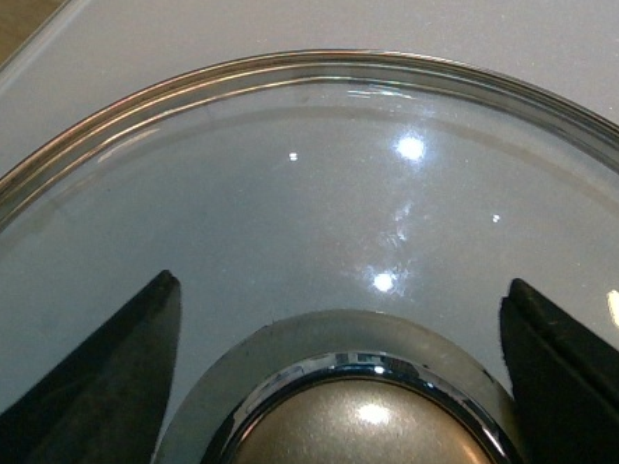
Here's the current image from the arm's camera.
Prompt: Tell me the distance between the camera and the steel-topped knob at x=359, y=447.
Response: The depth of the steel-topped knob at x=359, y=447 is 69 mm.

